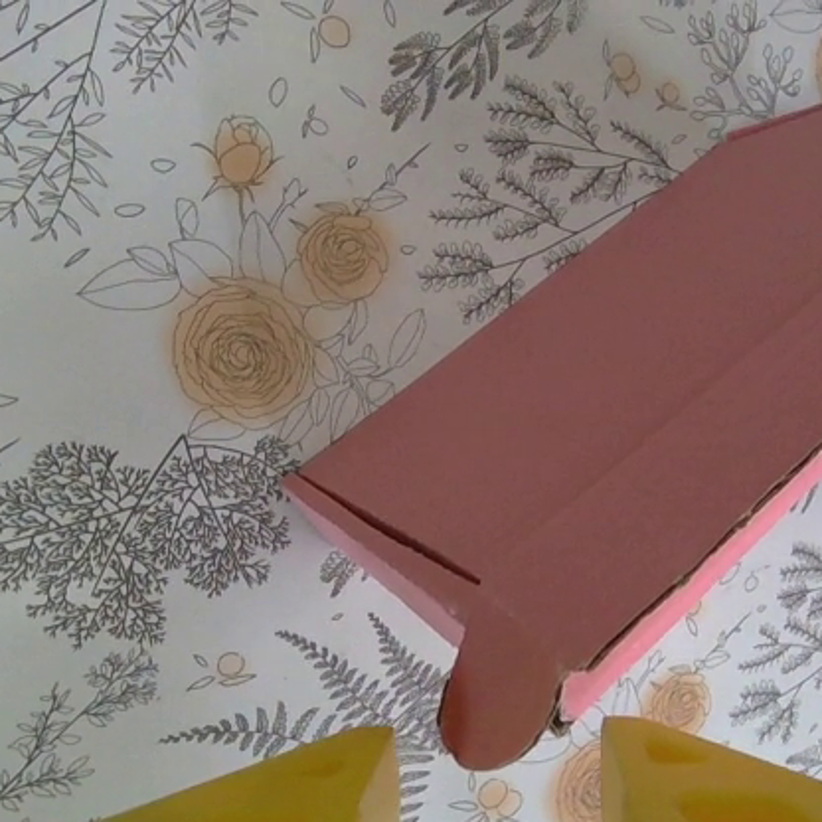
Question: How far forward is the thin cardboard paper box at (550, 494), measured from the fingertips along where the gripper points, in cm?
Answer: 4.7 centimeters in the pointing direction.

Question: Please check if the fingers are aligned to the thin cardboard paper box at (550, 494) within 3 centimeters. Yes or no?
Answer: yes

